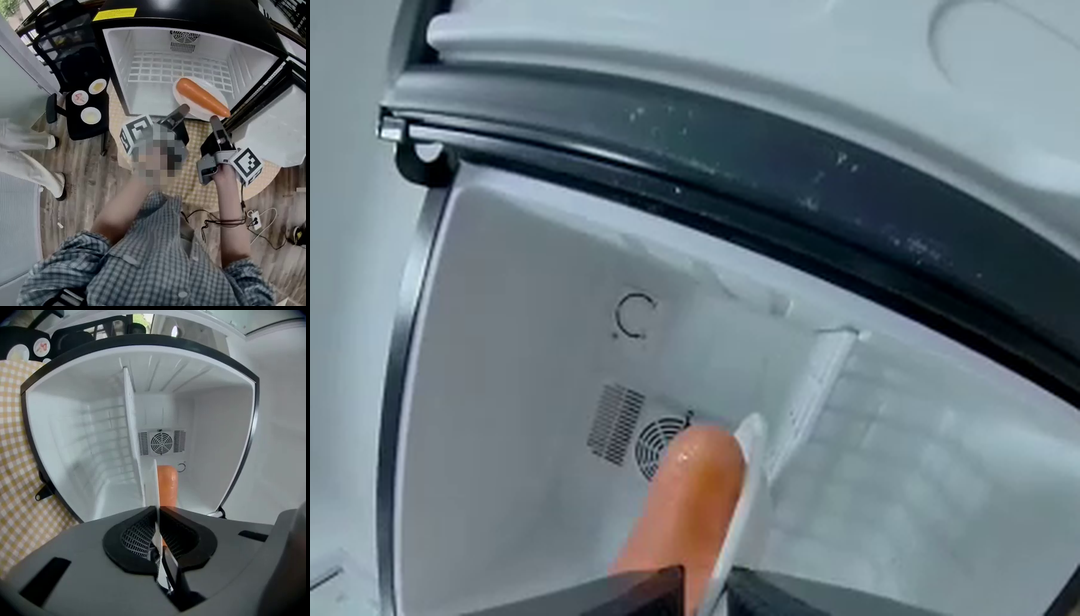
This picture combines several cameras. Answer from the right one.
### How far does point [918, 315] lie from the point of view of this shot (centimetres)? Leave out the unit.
14.9

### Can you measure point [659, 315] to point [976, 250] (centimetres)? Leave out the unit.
31.7

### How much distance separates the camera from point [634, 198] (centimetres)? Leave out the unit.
17.8

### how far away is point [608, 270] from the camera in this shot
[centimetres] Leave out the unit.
38.3

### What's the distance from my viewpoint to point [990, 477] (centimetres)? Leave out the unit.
22.8

